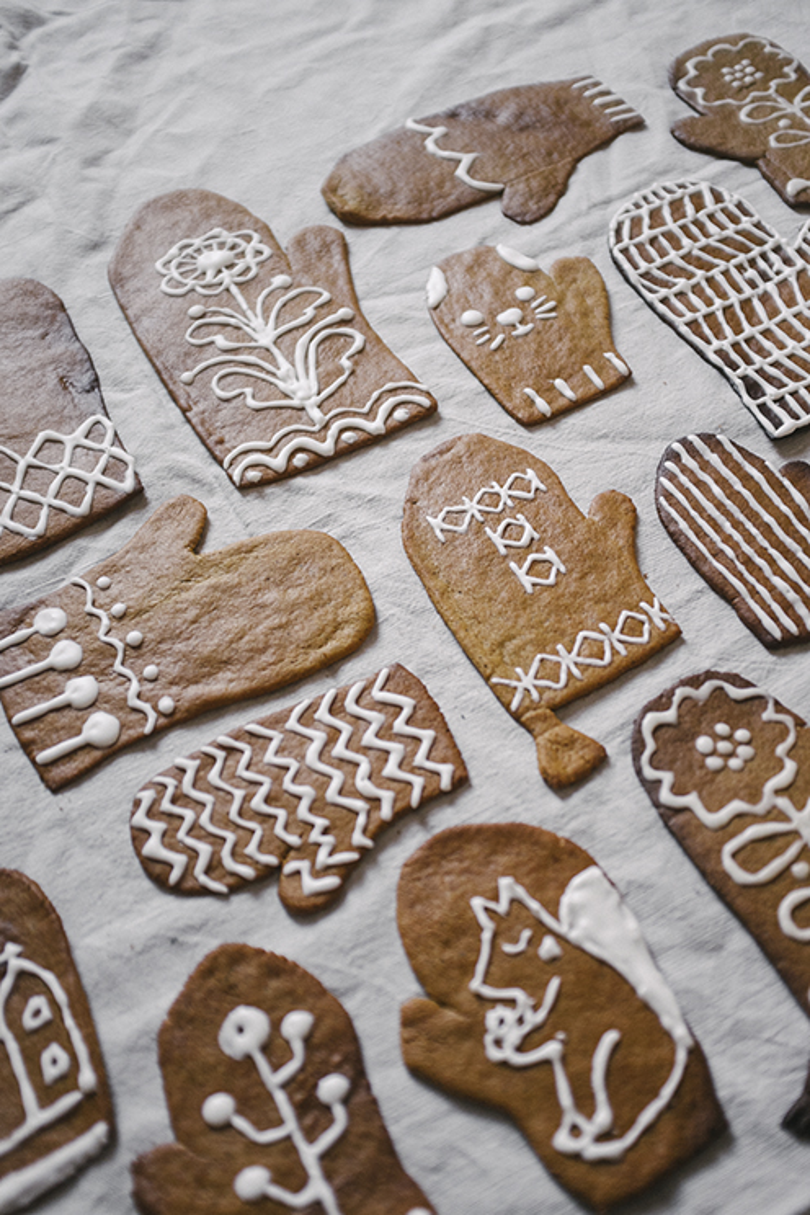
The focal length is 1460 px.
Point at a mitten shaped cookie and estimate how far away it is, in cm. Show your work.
Position in the image: (551, 1010)
Edge pixels: (436, 836), (662, 1173)
Span in the image = sqrt((662 - 436)**2 + (1173 - 836)**2) = 406 px
True span ~ 9.5 cm
Depth = focal length * true span / span in the image = 1460 * 9.5 / 406 = 34.2 cm
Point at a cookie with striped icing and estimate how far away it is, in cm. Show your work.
Position in the image: (298, 792)
Edge pixels: (141, 861), (445, 724)
Span in the image = sqrt((445 - 141)**2 + (861 - 724)**2) = 333 px
True span ~ 8.6 cm
Depth = focal length * true span / span in the image = 1460 * 8.6 / 333 = 37.7 cm
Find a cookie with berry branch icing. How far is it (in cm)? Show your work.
Position in the image: (260, 337)
Edge pixels: (136, 216), (371, 441)
Span in the image = sqrt((371 - 136)**2 + (441 - 216)**2) = 325 px
True span ~ 10.4 cm
Depth = focal length * true span / span in the image = 1460 * 10.4 / 325 = 46.7 cm
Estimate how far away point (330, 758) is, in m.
0.381
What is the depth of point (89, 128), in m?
0.546
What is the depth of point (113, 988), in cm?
35.7
